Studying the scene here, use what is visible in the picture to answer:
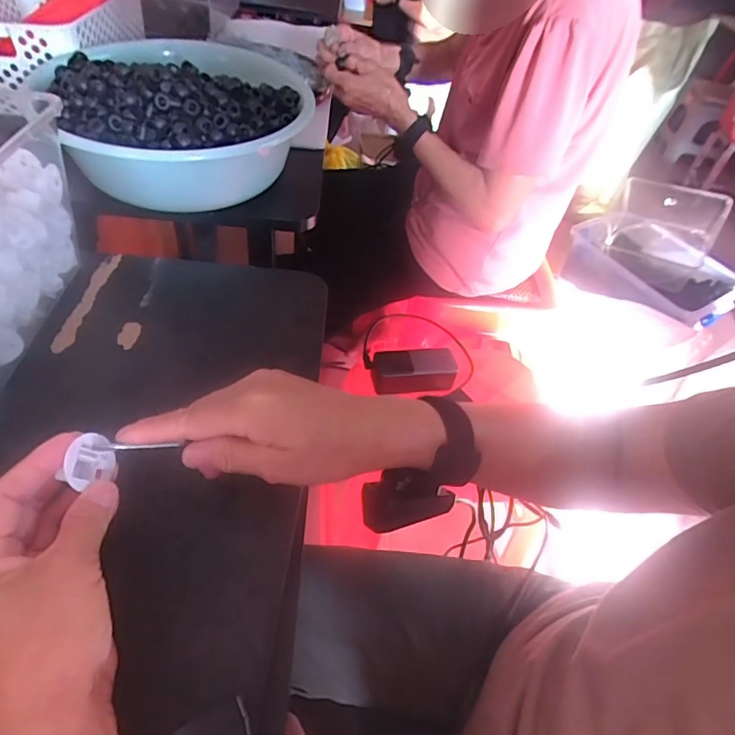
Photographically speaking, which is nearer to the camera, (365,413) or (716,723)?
(716,723)

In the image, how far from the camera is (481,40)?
2.413ft

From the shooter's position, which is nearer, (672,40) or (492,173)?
(492,173)

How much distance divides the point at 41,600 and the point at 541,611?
0.376 meters

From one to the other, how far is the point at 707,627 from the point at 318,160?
0.657 meters

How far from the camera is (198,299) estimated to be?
483 millimetres

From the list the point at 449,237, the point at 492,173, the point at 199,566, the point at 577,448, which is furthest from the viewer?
the point at 449,237

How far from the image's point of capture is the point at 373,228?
963 millimetres

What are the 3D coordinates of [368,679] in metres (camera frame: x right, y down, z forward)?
(0.001, 0.263, 0.421)

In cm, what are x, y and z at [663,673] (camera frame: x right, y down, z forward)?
(14.4, 14.9, 24.3)

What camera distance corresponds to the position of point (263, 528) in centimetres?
32.8

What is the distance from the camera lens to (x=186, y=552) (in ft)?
1.030

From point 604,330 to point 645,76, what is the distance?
1.298m

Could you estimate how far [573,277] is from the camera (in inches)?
57.16

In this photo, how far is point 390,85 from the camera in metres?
0.754

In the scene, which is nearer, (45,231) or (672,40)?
(45,231)

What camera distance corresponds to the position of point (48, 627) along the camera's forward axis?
217 millimetres

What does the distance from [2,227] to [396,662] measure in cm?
45.6

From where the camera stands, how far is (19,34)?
22.49 inches

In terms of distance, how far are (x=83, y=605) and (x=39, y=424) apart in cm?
19.2

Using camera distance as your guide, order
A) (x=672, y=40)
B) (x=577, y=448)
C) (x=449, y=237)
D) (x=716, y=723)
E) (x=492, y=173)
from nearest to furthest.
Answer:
(x=716, y=723) < (x=577, y=448) < (x=492, y=173) < (x=449, y=237) < (x=672, y=40)

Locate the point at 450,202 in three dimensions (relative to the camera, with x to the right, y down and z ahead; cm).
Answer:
(13.8, -27.5, 83.1)

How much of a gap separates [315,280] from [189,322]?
0.431ft
